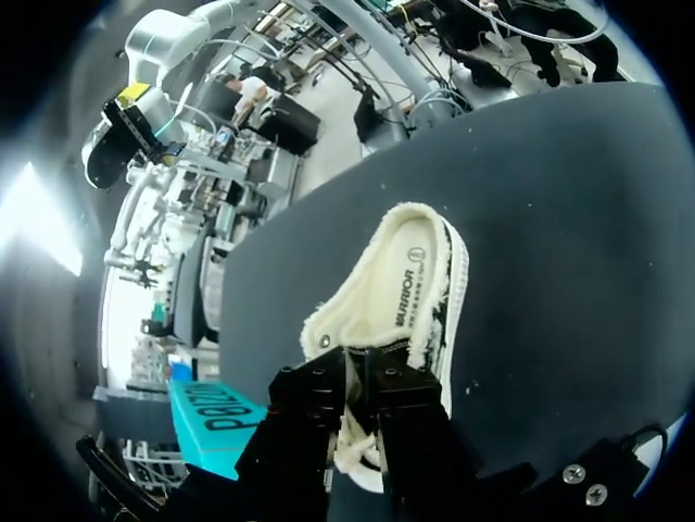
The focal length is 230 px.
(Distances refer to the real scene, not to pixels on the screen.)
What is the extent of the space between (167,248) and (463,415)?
4671 mm

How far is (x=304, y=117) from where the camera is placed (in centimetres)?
182.8

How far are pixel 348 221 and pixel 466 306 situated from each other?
0.594 ft

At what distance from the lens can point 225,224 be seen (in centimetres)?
269.4

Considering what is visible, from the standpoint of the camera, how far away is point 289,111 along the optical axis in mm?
1683

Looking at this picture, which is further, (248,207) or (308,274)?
(248,207)

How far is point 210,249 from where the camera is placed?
42.40 inches

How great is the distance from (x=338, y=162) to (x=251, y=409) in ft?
5.428

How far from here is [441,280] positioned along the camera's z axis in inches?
5.26

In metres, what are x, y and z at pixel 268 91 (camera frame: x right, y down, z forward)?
(-0.881, -1.819, 1.745)

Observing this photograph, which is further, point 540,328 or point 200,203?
point 200,203

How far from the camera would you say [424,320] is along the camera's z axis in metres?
0.117

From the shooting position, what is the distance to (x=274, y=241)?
423 millimetres

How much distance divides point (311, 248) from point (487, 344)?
262 millimetres

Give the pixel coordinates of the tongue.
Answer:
[358,439]

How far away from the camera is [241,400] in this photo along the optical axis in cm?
36.2

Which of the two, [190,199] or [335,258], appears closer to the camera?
[335,258]

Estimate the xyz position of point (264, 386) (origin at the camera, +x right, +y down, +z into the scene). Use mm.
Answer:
(-159, 211, 348)
